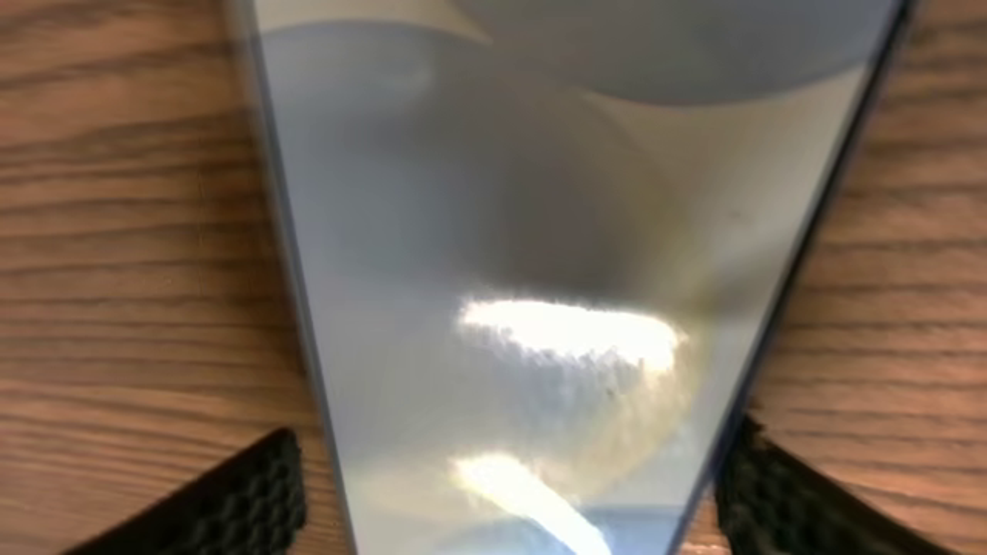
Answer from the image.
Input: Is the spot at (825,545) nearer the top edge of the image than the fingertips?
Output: No.
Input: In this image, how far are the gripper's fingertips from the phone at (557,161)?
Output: About 2.3in.
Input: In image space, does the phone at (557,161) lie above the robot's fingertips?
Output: Yes.
